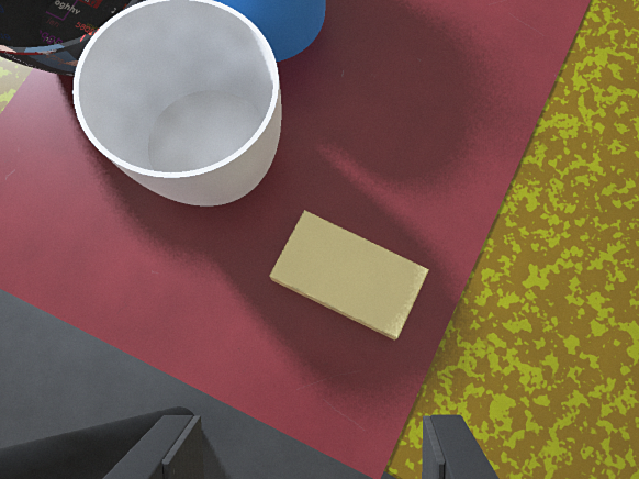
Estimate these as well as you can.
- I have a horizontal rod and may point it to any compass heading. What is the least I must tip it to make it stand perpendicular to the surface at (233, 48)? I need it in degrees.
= 6
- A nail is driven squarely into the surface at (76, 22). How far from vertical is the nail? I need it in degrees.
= 0
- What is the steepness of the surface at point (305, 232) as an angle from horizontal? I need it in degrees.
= 0
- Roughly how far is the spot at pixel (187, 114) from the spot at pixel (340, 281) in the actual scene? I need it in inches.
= 6.4
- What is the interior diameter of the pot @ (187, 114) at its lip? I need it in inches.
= 4.1
